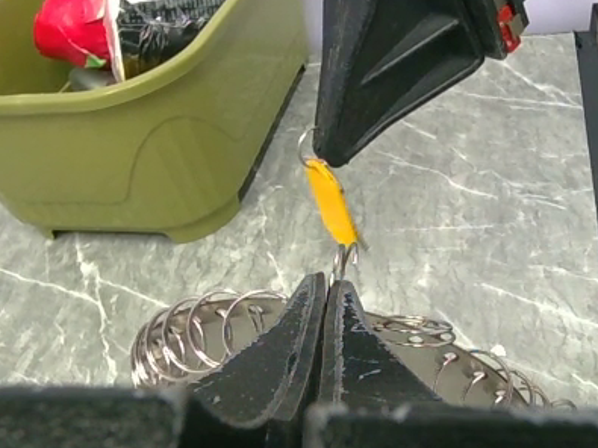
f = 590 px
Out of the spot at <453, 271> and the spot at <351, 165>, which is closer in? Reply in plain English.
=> The spot at <453, 271> is in front.
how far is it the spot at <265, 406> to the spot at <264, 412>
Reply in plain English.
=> About 0.1 inches.
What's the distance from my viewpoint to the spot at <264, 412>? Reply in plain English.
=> The depth is 2.8 inches.
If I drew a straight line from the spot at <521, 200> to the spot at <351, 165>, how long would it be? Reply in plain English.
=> 6.4 inches or so.
